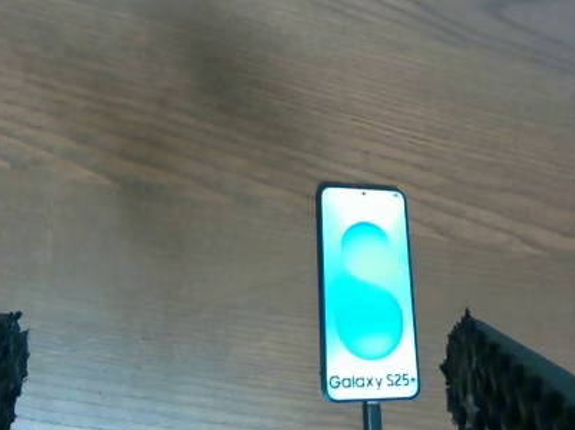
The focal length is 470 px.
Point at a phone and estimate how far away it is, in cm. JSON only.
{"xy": [369, 344], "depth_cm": 34.2}
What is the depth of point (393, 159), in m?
0.398
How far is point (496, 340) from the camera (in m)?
0.081
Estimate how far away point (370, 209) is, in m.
0.370
